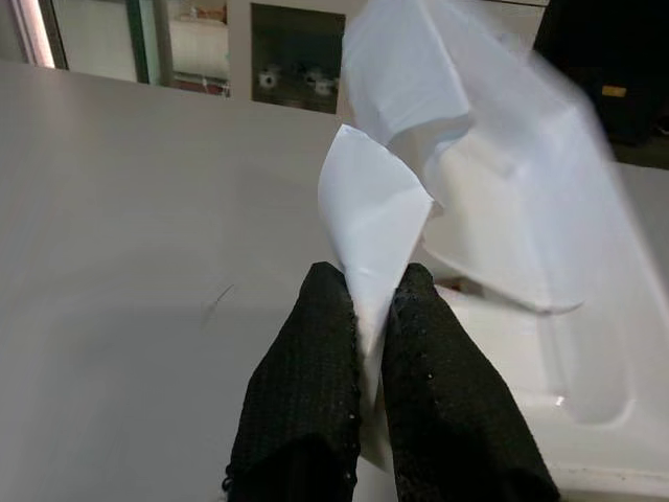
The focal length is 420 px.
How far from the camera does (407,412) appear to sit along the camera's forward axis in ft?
0.215

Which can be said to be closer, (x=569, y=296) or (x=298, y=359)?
(x=298, y=359)

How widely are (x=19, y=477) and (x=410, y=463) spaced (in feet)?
0.549

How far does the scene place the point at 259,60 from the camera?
1.012 metres

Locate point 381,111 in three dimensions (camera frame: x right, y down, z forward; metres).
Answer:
(0.013, -0.038, 0.115)

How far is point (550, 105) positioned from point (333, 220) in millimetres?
142

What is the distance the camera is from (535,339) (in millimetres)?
156

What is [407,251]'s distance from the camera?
85mm

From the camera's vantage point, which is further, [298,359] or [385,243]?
[385,243]

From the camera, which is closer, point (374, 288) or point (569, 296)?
point (374, 288)

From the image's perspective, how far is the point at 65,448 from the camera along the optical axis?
0.167 metres

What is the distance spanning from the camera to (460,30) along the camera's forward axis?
0.534 feet

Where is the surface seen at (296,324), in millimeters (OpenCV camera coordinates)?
(-6, 13, 70)

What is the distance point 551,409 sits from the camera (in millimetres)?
139

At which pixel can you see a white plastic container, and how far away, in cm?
(490, 158), 19.2 cm

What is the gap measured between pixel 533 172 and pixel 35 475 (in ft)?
0.782

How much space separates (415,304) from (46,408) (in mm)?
182

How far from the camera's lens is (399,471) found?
6.7 cm
